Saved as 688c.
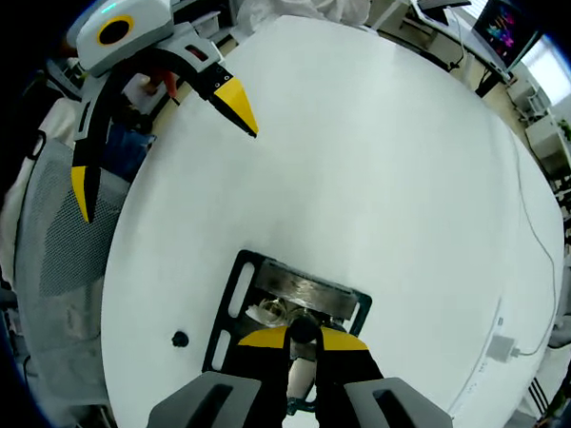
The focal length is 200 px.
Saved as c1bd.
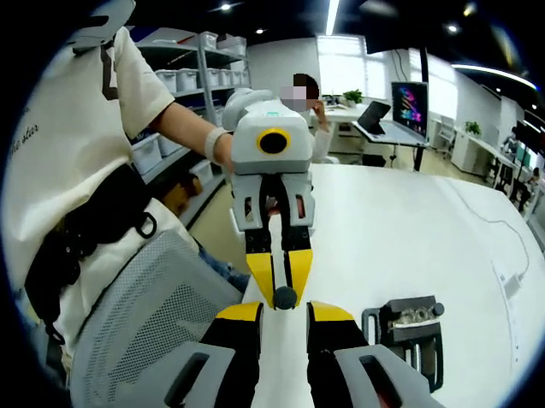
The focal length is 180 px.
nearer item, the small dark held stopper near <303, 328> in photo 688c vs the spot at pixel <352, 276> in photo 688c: the small dark held stopper near <303, 328> in photo 688c
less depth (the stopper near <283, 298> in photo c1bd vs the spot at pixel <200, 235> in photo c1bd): the stopper near <283, 298> in photo c1bd
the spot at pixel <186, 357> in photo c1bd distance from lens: 4.1 cm
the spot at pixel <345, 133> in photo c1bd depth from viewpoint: 343.5 cm
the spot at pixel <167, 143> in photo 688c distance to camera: 22.1 cm
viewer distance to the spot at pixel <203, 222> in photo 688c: 19.5 cm
